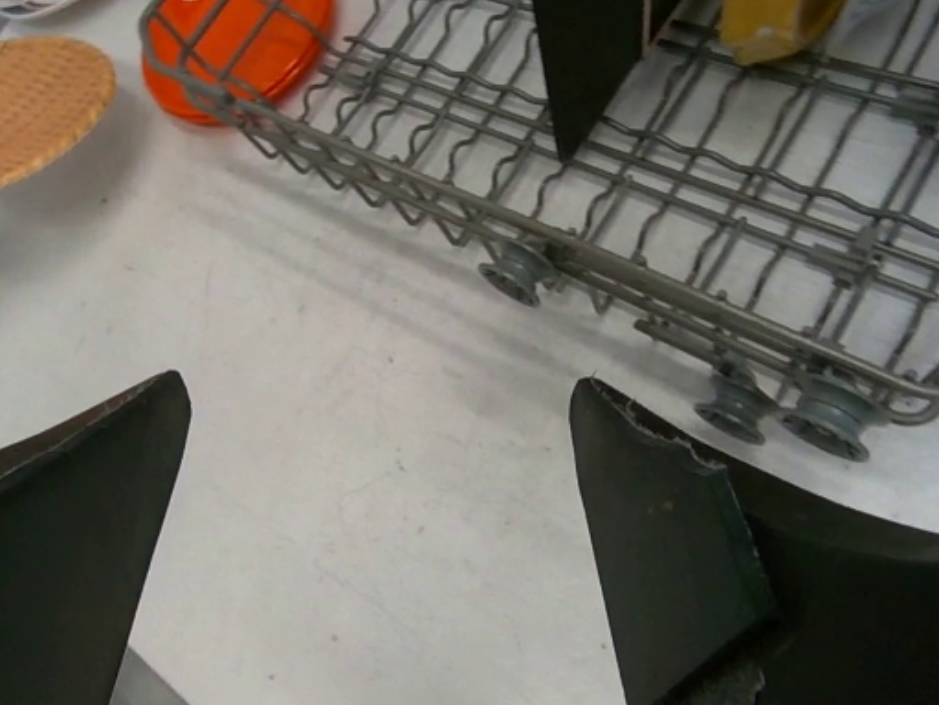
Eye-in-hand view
Hit the dish rack @ (780, 221) sideways toward the nearest side edge of the frame. Which way is that, right or left?
1: left
2: right
2
If the dish rack @ (780, 221) were slid straight up to the top edge of the photo, would it still be in the right half?
1: no
2: yes
2
